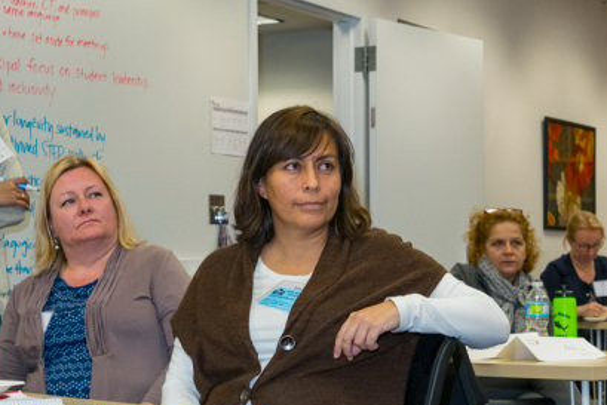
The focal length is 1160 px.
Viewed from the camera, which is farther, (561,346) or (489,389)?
(489,389)

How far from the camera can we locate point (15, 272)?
4.22 m

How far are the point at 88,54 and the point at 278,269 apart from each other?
2.45 meters

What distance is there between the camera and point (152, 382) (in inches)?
103

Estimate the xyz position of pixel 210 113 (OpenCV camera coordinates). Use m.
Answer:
(-0.41, -0.39, 5.12)

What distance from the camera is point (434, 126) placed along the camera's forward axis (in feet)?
20.7

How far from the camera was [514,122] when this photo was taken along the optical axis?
7535mm

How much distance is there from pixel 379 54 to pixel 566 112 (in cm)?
264

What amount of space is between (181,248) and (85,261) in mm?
2101

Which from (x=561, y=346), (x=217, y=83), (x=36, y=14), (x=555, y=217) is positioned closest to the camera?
(x=561, y=346)

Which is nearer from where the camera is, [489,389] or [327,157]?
[327,157]

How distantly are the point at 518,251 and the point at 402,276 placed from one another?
2.77 meters

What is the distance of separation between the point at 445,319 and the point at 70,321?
104 cm

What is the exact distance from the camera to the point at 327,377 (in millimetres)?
2050

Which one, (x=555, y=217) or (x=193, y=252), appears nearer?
(x=193, y=252)

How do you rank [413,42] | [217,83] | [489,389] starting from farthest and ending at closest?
[413,42]
[217,83]
[489,389]

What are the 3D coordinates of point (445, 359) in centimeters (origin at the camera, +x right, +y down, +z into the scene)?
(24, 27, 199)

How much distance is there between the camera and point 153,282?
269 centimetres

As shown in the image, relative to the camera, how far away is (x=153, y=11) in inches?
190

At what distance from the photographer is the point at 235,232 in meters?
2.39

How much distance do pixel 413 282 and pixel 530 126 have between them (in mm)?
5817

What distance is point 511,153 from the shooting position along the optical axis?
750cm

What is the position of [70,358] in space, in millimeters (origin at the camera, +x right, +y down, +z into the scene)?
(-537, 359, 2644)
